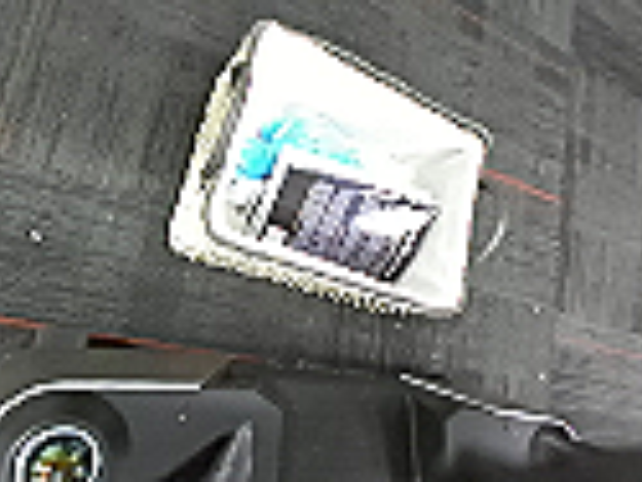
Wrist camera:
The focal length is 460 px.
Query: depth from camera for the basket @ (x=331, y=171)
[A] 14.0 inches
[B] 23.9 inches
[C] 40.9 inches
[D] 69.9 inches
Result: B
Query: checking depth order, the surface at (x=562, y=161) or the dark patterned packet @ (x=351, y=223) nearer the camera?
[A] the surface at (x=562, y=161)
[B] the dark patterned packet @ (x=351, y=223)
Result: B
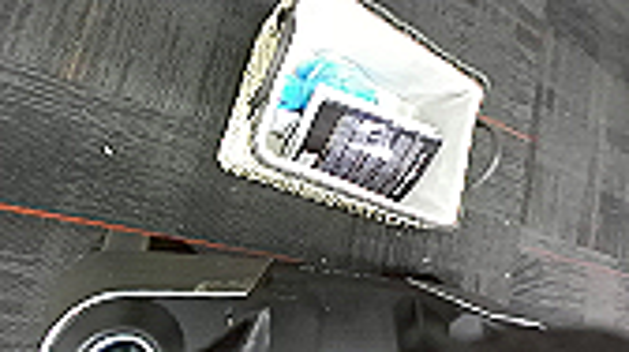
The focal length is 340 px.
Query: depth from camera for the surface at (x=511, y=31)
[A] 36.9 inches
[B] 24.7 inches
Result: A
Query: checking depth order, the surface at (x=484, y=28) or the basket @ (x=357, y=121) nearer the camera?
[A] the surface at (x=484, y=28)
[B] the basket @ (x=357, y=121)
Result: B
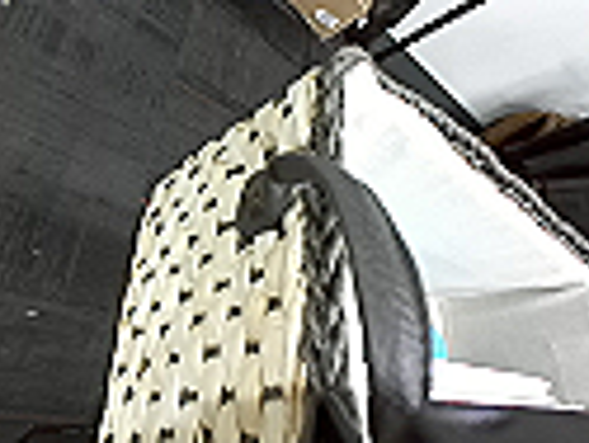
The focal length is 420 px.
Query: depth from camera for the surface at (x=58, y=35)
[A] 33.1 inches
[B] 19.0 inches
Result: A
Query: checking depth order, the surface at (x=157, y=139) or the surface at (x=237, y=106) nearer the camera?
[A] the surface at (x=157, y=139)
[B] the surface at (x=237, y=106)
Result: A
